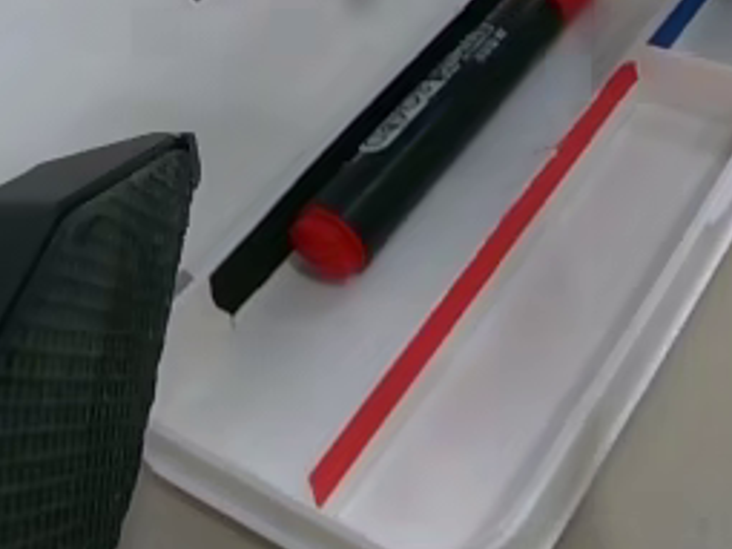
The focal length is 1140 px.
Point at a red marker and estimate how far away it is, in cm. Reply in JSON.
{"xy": [440, 113], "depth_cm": 25.9}
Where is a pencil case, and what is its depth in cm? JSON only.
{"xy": [440, 389], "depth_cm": 21.8}
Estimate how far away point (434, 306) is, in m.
0.235
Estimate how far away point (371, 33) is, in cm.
27.2
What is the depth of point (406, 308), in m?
0.235
